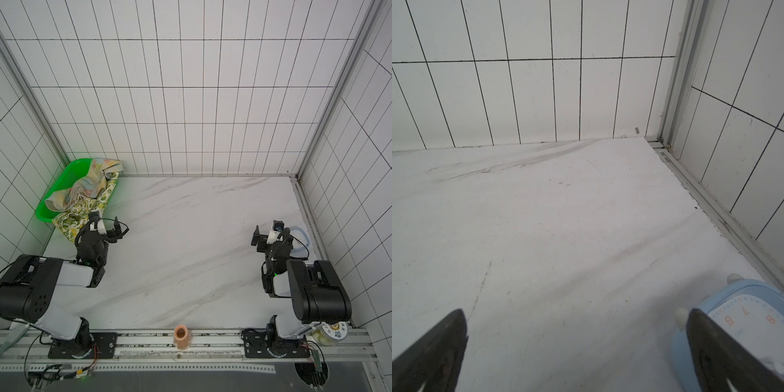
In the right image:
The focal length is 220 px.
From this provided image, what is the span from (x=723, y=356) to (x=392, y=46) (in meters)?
0.516

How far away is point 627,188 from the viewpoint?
0.344 meters

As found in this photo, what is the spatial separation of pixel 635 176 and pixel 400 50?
16.81 inches

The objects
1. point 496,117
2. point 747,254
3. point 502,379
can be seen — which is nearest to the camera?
point 502,379

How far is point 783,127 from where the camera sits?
256 millimetres

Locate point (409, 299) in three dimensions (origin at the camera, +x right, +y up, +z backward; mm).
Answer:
(-164, -89, -191)

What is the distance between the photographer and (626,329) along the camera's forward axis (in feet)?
0.619

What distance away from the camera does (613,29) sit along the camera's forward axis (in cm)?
37.2

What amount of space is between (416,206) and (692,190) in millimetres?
421

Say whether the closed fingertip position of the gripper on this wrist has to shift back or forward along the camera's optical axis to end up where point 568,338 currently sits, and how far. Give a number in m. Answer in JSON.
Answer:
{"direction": "forward", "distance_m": 0.085}

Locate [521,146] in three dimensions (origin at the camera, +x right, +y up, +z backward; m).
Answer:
(-0.132, 0.090, -0.419)

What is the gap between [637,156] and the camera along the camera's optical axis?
1.339 feet

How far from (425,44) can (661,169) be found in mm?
433

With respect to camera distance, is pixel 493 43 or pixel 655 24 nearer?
pixel 493 43

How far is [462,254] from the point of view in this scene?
23.3cm

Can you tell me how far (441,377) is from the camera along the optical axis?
75 mm

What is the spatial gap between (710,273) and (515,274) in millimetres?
205

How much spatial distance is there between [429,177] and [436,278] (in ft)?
0.641

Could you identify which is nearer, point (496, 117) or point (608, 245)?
point (608, 245)

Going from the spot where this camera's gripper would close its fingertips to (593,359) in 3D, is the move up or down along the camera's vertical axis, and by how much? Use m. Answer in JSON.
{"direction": "down", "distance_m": 0.069}

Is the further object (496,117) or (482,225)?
(496,117)

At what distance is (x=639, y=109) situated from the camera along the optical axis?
46.2 centimetres

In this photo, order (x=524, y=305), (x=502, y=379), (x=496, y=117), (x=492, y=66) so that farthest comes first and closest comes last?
(x=496, y=117)
(x=492, y=66)
(x=524, y=305)
(x=502, y=379)

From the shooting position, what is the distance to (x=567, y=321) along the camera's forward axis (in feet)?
0.622

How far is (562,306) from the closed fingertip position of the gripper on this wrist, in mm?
115

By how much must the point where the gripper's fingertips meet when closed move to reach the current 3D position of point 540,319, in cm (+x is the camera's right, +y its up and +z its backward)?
(-3.6, -5.1, -9.5)

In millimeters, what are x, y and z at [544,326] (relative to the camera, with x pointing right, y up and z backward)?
(-38, -105, -185)
